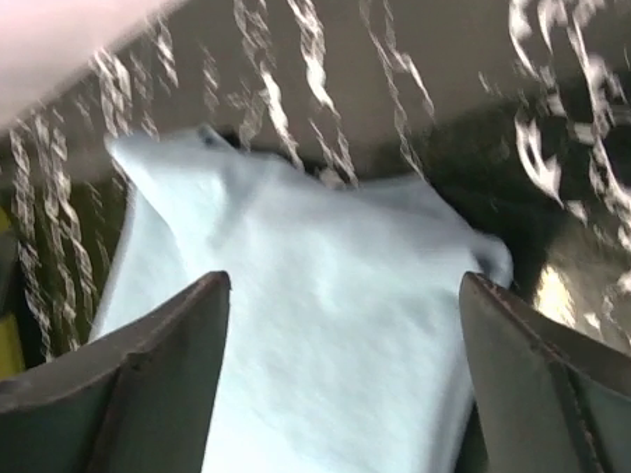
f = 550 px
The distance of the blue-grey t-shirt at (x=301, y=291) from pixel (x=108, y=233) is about 28.0 cm.
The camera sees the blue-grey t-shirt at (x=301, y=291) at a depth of 22.9 cm.
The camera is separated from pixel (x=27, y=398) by 6.8 cm.
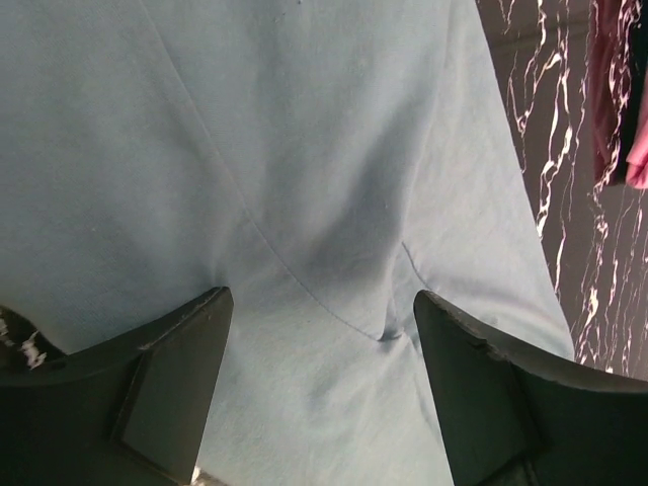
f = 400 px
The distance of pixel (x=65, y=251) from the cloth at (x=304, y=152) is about 8.8 cm.
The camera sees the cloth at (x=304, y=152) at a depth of 15.4 cm.
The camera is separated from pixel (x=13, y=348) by 11.8 cm.
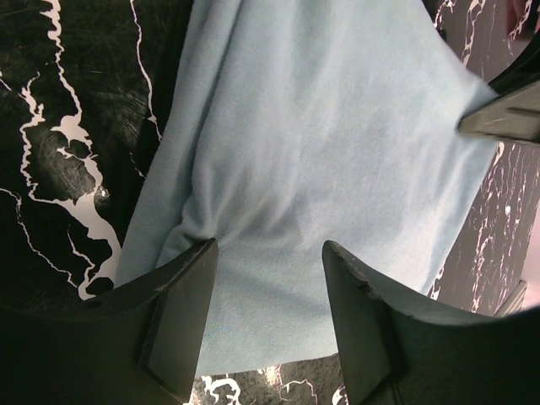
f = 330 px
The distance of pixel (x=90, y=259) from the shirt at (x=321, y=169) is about 11.5 cm.
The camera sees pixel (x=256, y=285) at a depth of 16.2 cm.
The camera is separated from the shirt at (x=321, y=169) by 17.3 cm.
